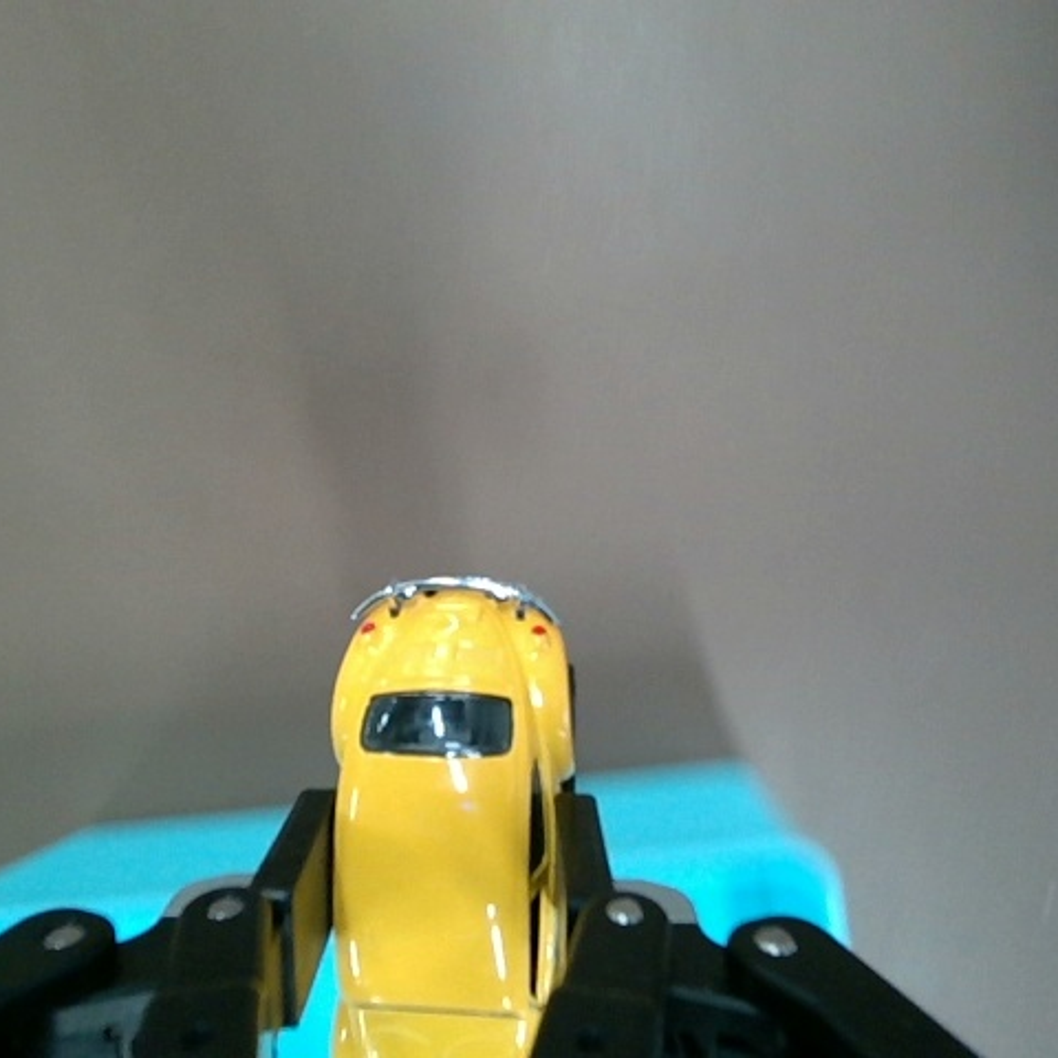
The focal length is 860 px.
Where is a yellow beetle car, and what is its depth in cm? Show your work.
Position in the image: (450, 704)
Opposite edges: (337, 818), (555, 815)
Apparent size = √((555 - 337)² + (818 - 815)²) = 218 px
Real size ≈ 3.7 cm
Distance = focal length · real size / apparent size = 860 · 3.7 / 218 = 14.6 cm
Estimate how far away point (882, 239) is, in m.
0.317
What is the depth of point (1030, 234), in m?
0.310
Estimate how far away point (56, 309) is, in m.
0.366
